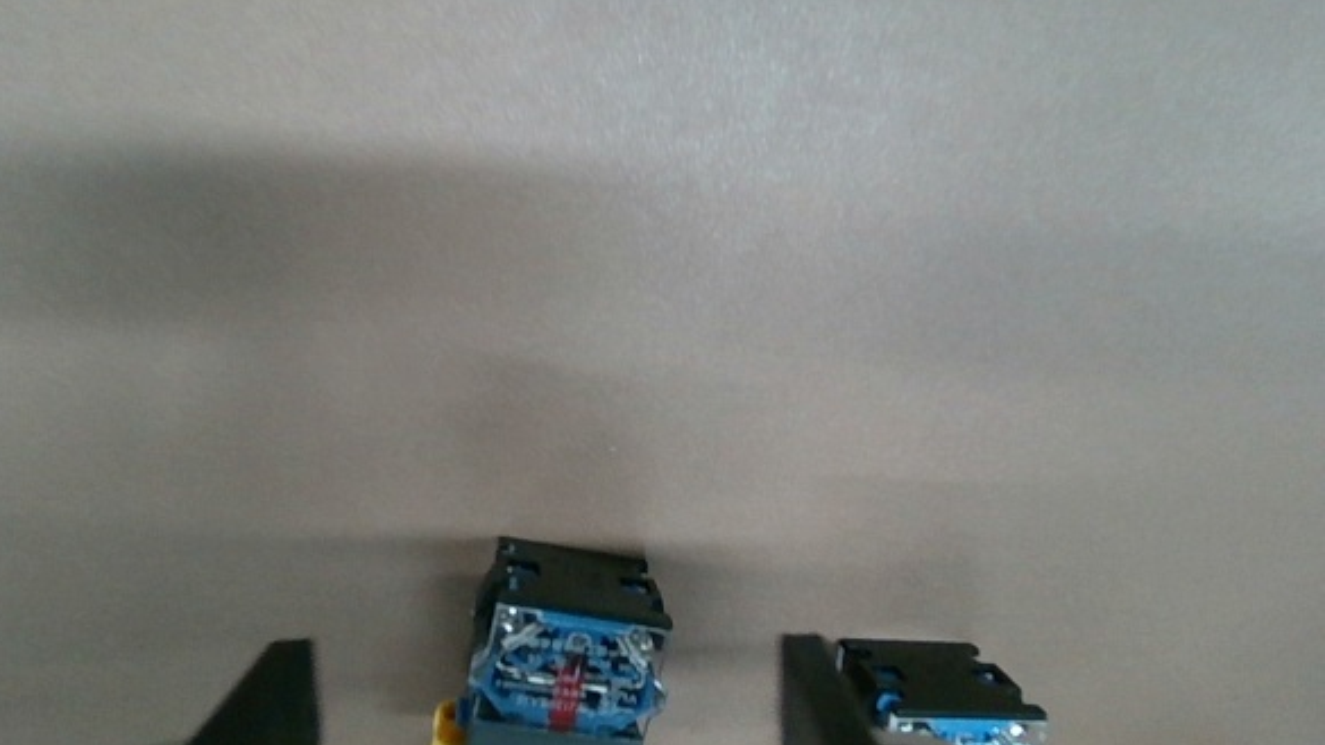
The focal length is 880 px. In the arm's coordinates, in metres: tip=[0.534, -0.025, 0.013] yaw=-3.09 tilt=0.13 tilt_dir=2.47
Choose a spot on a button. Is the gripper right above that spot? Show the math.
Button: pixel (565, 666)
Where the gripper would land: (548, 659)
Offset right in the picture ≈ 0.002 m
Offset up in the picture ≈ 0.002 m
Picture right, in the arm's axes = (cos(yaw), sin(yaw)) = (cos(-3.09), sin(-3.09)) = (-0.999, -0.052)
Picture up, in the arm's axes = (-sin(yaw), cos(yaw)) = (0.052, -0.999)
Move = offset right * picture right + offset up * picture up = 0.002 * (-0.999, -0.052) + 0.002 * (0.052, -0.999) = (-0.002, -0.002) m
Goal = tip + move = (0.534, -0.025) + (-0.002, -0.002) = (0.532, -0.027) m
Length of the move = sqrt((-0.002)^2 + (-0.002)^2) = 0.003 m
Lined up (within 0.02 m)? 0.003 < 0.02, so yes
